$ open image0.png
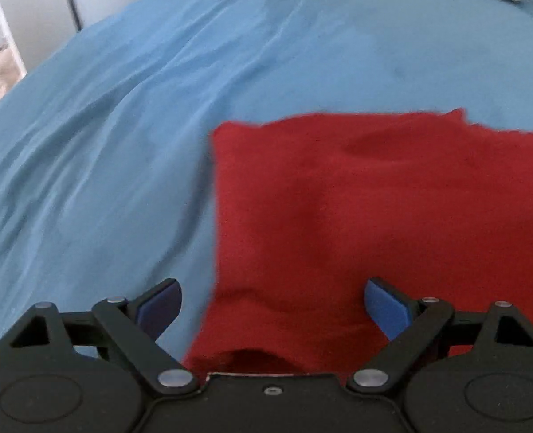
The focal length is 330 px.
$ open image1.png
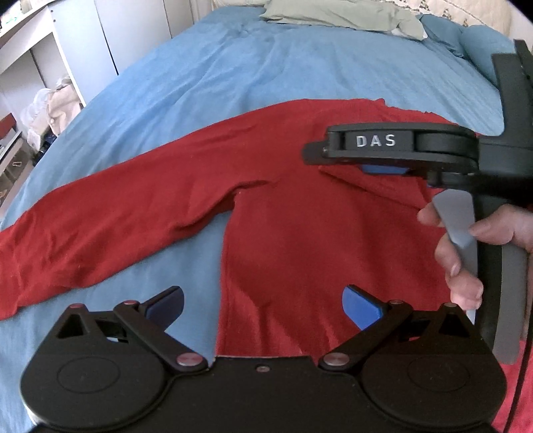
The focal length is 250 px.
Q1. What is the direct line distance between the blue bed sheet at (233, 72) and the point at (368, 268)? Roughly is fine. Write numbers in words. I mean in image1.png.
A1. thirty-nine centimetres

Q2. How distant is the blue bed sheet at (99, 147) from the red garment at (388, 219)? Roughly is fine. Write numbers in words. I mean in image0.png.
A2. twenty-two centimetres

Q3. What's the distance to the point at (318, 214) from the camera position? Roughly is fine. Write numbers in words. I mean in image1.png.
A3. twenty-one centimetres

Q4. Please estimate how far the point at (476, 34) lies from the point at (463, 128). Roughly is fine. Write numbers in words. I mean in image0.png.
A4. thirty-one centimetres

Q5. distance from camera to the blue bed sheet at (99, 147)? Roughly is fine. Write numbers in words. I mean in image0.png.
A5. twenty-four centimetres

